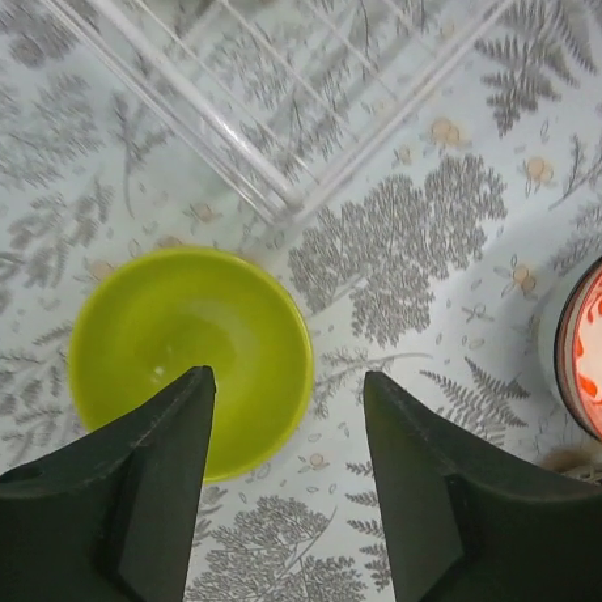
1. Which side edge of the frame is the lime-green bowl at [181, 308] farthest from: left or right? Return JSON.
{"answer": "right"}
2. Where would the lime-green bowl at [181, 308] land, bottom or top, once the image is given a quarter-turn counterclockwise? Return JSON.
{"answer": "bottom"}
